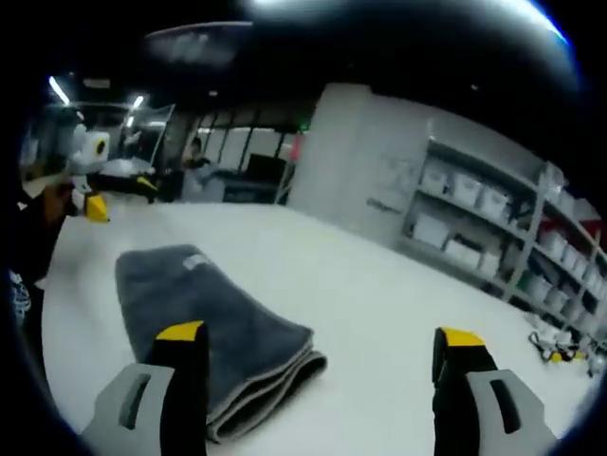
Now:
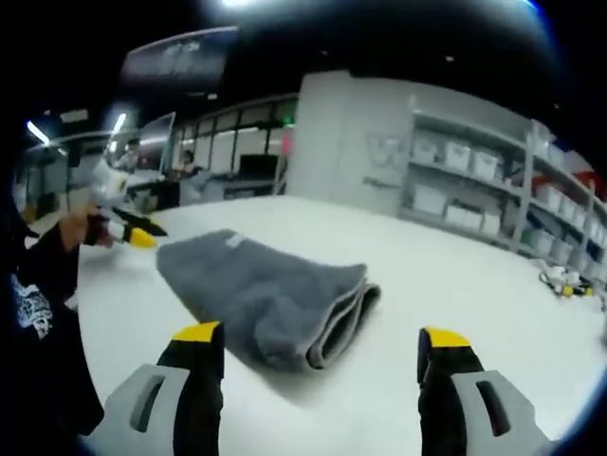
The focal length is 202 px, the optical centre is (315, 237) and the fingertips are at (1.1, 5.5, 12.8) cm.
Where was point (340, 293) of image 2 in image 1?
[273, 361]
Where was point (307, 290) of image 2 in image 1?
[243, 345]
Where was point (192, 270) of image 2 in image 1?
[139, 289]
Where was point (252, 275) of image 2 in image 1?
[192, 312]
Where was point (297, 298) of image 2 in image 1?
[229, 352]
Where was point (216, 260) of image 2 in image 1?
[166, 284]
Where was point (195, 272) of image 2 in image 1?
[142, 294]
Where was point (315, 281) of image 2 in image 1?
[255, 336]
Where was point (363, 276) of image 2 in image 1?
[307, 344]
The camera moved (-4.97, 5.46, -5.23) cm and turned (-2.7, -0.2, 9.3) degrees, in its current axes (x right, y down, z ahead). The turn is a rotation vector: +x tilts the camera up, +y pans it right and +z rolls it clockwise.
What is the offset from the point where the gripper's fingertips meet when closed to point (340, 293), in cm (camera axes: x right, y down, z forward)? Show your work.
Same point in image 1: (273, 361)
Lens distortion: too large to triangulate
Depth by eye: about 21.9 cm
Right of the camera: about 2.9 cm
Down from the camera: about 6.3 cm
Offset = (right, down, depth) - fingertips = (2.9, 6.3, 21.9) - (1.1, 5.5, 12.8) = (1.8, 0.8, 9.1) cm
Between the fingers? no
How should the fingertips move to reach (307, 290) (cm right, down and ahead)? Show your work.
Same point in image 1: (243, 345)
Lens distortion: too large to triangulate
Depth by eye: about 23.9 cm
Right of the camera = (x - centre x) * depth / focal length = (307 - 315) * 23.9 / 202 = -0.9 cm
Down from the camera = (y - centre y) * depth / focal length = (290 - 237) * 23.9 / 202 = 6.3 cm
Offset = (right, down, depth) - fingertips = (-0.9, 6.3, 23.9) - (1.1, 5.5, 12.8) = (-2.0, 0.8, 11.1) cm
Between the fingers? no
